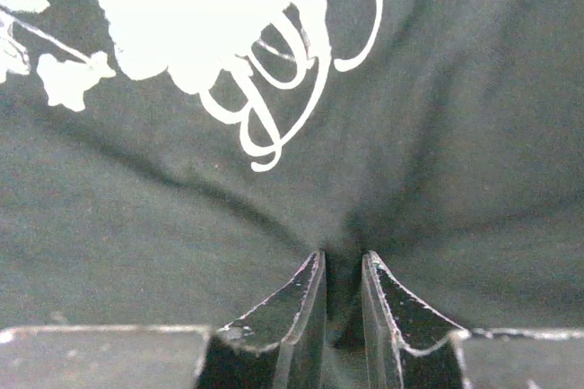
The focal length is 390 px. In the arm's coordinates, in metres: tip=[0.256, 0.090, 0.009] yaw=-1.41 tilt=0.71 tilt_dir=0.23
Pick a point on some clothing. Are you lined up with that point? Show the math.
Clothing: pixel (507, 156)
Where the gripper would land if lowered vertically: (343, 259)
Gap right in the image ≈ 0.058 m
Gap up in the image ≈ 0.040 m
Image right, in the arm's axes = (cos(yaw), sin(yaw)) = (cos(-1.41), sin(-1.41)) = (0.160, -0.987)
Image up, in the arm's axes = (-sin(yaw), cos(yaw)) = (0.987, 0.160)
Move = gap right × image right + gap up × image up = 0.058 × (0.160, -0.987) + 0.040 × (0.987, 0.160) = (0.049, -0.051) m
New position = tip + move = (0.256, 0.090) + (0.049, -0.051) = (0.305, 0.039) m
Length of the move = √(0.049² + (-0.051)²) = 0.071 m
Lined up (within 0.02 m)? 0.071 ≥ 0.02, so no
